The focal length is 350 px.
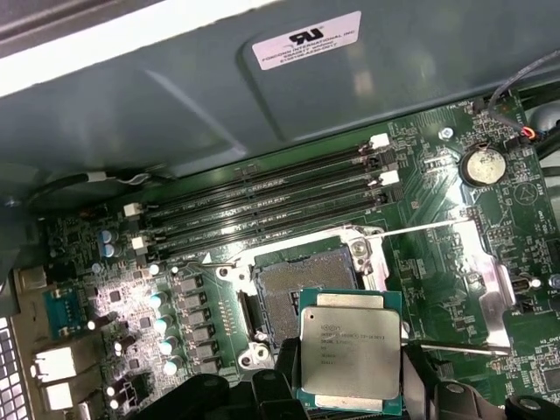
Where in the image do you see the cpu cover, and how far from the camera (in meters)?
(492,290), 0.144 meters

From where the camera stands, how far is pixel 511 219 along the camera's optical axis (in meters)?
0.190

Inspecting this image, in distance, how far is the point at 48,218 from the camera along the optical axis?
22.7cm

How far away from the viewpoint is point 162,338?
0.217 m

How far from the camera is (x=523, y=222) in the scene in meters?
0.189

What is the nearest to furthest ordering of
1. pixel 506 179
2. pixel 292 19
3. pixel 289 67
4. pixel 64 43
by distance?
1. pixel 64 43
2. pixel 292 19
3. pixel 289 67
4. pixel 506 179

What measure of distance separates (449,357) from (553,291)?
0.066 metres

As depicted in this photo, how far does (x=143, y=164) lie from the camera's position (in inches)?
7.18

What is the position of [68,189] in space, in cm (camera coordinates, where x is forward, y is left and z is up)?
(18.0, 11.0, 1.4)

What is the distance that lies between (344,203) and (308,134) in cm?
4.5

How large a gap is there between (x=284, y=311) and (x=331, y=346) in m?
0.060

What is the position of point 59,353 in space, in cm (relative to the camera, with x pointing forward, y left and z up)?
(19.6, 12.5, -7.8)

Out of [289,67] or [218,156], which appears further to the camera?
[218,156]

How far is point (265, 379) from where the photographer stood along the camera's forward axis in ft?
0.359

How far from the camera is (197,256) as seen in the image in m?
0.214

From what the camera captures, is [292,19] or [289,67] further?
[289,67]

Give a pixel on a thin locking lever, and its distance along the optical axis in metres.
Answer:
(427,226), 0.195 metres

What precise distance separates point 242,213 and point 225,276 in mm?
40

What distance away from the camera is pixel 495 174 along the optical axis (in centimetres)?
18.6
